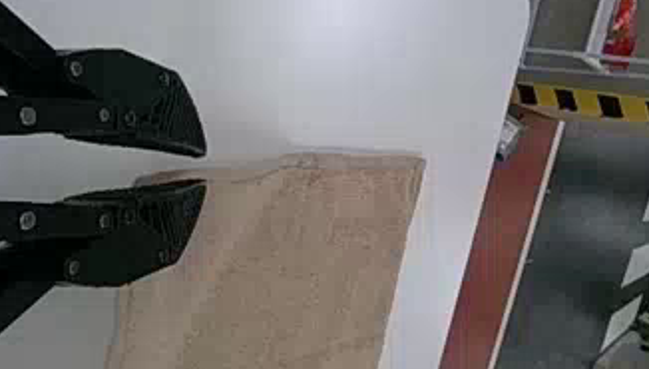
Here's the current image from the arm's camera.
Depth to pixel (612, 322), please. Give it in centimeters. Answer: Approximately 562.0 centimeters.
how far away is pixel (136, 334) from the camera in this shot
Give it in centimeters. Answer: Approximately 30.5 centimeters.
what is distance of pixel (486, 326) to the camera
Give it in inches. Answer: Approximately 114.6 inches.
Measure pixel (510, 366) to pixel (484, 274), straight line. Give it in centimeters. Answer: Approximately 126.2 centimeters.
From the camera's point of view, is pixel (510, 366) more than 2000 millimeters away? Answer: Yes.
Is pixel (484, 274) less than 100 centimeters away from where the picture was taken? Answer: No.
